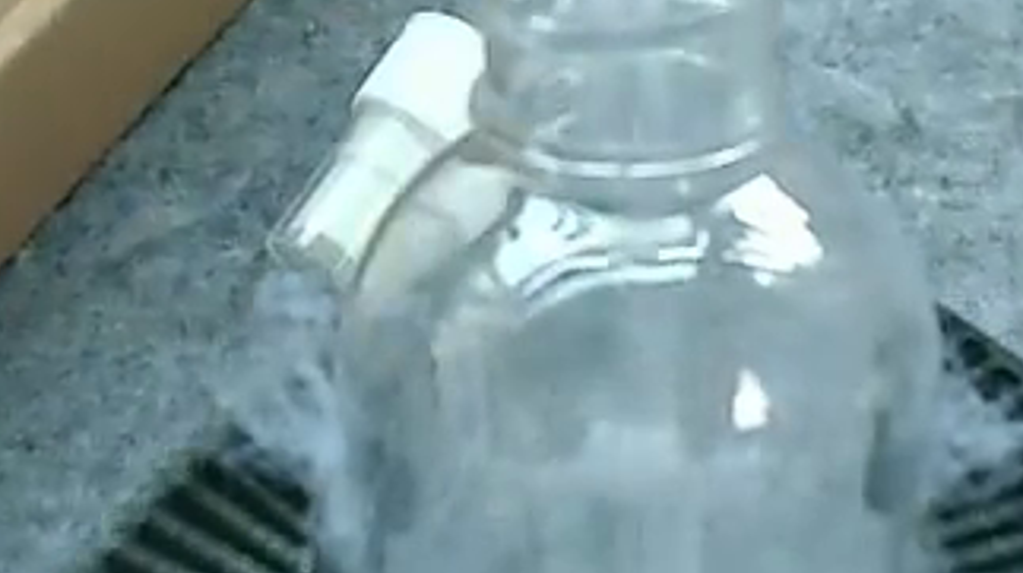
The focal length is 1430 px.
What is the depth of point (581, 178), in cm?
9.1
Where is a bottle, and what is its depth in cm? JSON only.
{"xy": [638, 397], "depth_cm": 9.1}
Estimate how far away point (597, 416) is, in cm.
9.2
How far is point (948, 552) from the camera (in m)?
0.097
